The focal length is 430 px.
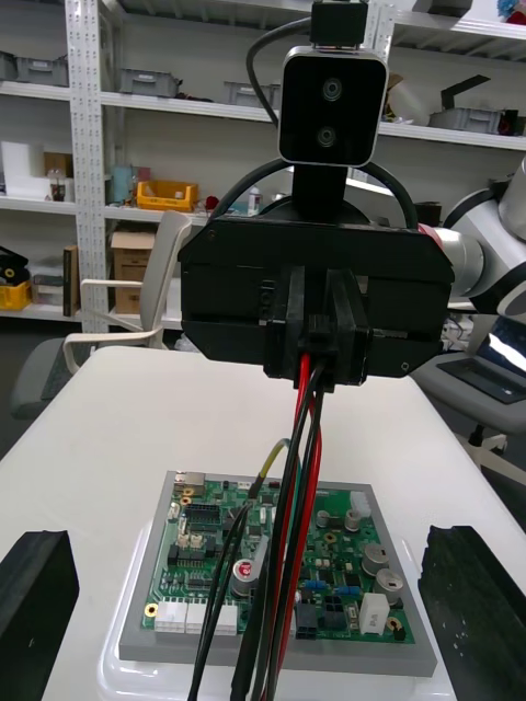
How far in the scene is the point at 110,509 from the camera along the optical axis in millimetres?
548

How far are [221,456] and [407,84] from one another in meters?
2.78

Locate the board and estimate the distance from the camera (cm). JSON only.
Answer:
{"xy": [351, 570], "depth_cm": 31.4}

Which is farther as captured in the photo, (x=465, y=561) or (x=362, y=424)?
(x=362, y=424)

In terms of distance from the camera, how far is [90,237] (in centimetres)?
239.9

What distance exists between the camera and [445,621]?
0.09 m

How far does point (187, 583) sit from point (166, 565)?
0.075 feet

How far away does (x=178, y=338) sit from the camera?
110.68 inches

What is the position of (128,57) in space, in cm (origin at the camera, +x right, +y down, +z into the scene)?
(-76.0, -170.0, 247.6)

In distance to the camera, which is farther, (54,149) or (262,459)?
(54,149)

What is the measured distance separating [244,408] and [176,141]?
2.33 metres

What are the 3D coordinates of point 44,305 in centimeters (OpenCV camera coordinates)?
(-132.6, -27.1, 264.1)

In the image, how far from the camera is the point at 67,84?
211.7 cm

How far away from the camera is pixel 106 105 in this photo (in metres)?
2.26

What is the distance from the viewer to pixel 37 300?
2.63 meters

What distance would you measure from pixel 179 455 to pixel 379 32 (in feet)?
8.16

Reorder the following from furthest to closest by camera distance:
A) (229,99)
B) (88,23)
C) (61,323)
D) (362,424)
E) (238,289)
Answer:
1. (61,323)
2. (229,99)
3. (88,23)
4. (362,424)
5. (238,289)

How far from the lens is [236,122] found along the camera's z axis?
2.59m

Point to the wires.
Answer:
(294,482)
